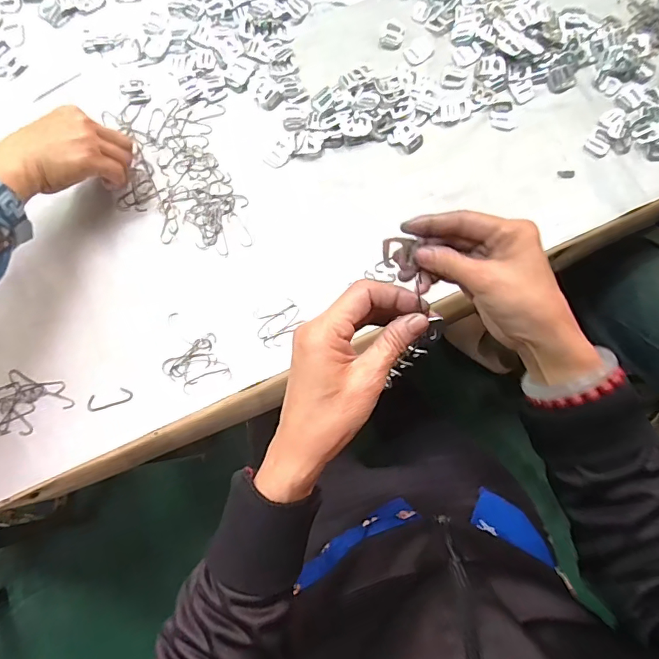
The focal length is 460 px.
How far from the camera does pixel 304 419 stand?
0.873ft

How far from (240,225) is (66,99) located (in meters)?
0.252

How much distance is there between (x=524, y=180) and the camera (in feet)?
1.689

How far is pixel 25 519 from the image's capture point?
103.7 cm

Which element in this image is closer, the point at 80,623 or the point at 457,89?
the point at 457,89

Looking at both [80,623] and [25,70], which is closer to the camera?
[25,70]

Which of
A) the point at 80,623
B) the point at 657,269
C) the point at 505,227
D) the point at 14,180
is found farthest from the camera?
the point at 80,623

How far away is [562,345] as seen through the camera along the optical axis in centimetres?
30.3

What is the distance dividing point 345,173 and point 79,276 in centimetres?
30.4

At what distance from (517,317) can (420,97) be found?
0.344 metres

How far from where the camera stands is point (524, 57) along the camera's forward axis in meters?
0.538

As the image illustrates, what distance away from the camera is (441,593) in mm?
281

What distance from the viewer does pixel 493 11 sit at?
553 millimetres

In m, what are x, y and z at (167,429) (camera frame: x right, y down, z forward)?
(-0.157, 0.096, 0.443)

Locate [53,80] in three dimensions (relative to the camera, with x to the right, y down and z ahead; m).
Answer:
(-0.316, -0.285, 0.525)

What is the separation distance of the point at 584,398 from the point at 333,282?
0.861ft

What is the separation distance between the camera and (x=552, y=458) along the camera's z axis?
0.339 meters

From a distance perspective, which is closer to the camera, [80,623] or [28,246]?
[28,246]

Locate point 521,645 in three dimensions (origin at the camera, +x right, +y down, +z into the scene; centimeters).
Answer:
(11.1, 18.2, 26.5)

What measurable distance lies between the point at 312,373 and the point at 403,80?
41.7cm

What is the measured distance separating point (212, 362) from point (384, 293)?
241mm

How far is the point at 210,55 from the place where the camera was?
0.538 meters

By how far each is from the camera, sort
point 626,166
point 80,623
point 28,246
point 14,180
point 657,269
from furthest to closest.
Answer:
point 80,623 → point 657,269 → point 626,166 → point 28,246 → point 14,180
